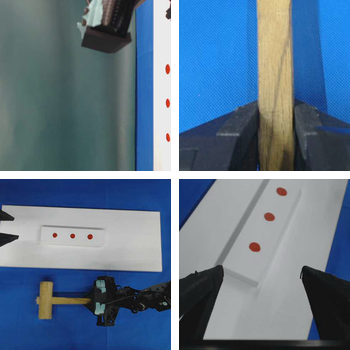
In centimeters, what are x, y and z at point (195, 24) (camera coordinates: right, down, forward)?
(-4.0, -3.6, 16.2)

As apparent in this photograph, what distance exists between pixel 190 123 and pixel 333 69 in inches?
3.44

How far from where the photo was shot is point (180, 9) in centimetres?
16.6

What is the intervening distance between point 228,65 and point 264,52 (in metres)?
0.036

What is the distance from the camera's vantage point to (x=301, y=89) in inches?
5.98

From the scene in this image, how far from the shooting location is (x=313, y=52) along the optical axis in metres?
0.152

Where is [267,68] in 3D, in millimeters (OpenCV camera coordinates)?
(1, -8, 123)

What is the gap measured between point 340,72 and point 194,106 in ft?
0.272

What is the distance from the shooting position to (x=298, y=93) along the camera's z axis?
155 millimetres

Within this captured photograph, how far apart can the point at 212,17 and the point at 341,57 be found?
0.079 metres

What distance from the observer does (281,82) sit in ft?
0.398

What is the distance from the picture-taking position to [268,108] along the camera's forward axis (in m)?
0.120

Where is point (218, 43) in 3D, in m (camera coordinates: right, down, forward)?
(-0.027, -0.024, 0.157)

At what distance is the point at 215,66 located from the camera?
0.506 ft

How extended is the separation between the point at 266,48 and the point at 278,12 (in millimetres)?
18

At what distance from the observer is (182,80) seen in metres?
0.155

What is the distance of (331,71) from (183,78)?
0.083 m

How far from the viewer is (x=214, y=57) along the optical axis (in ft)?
0.510
